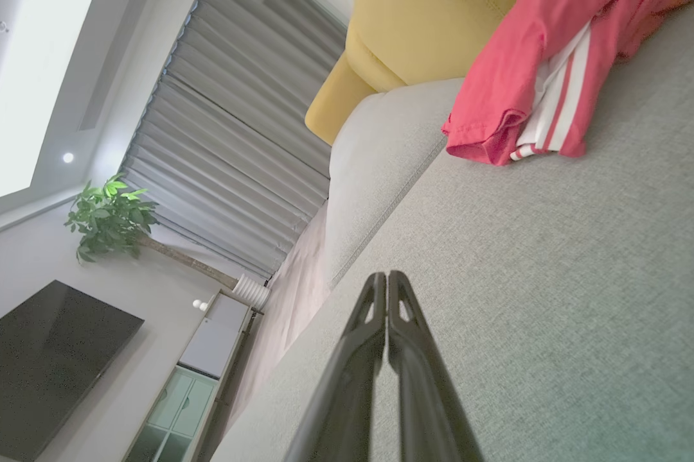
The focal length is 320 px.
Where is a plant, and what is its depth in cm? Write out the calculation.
Pixel: (110, 215)
Opposite edges: (107, 181), (114, 255)
Size in the image = √((114 - 107)² + (255 - 181)²) = 74 px
Actual size ≈ 70.1 cm
Depth = focal length · actual size / size in the image = 320 · 70.1 / 74 = 303.1 cm
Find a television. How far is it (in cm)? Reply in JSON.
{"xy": [36, 366], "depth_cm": 184.1}
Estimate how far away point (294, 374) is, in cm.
40.5
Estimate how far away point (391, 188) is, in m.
0.622
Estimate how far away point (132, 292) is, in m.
2.780
